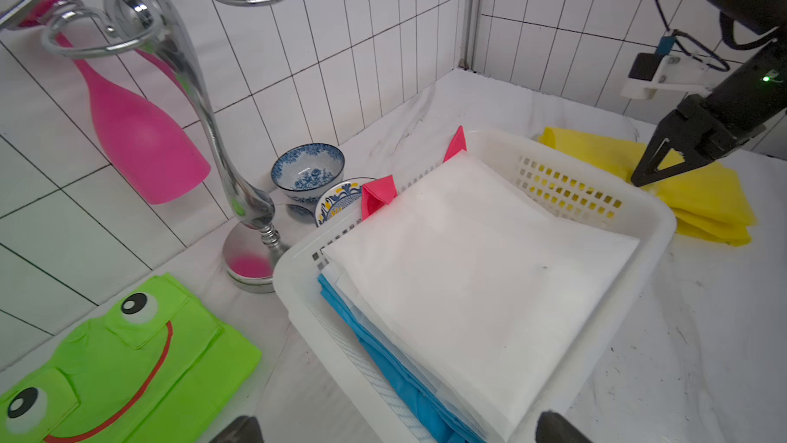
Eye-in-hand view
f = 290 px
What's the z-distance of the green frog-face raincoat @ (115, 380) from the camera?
12.5 inches
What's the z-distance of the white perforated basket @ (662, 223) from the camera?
11.5 inches
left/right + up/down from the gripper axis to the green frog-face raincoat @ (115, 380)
11.6 inches to the left and 6.6 inches down
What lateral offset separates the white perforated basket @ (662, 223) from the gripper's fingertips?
10.9 inches to the right
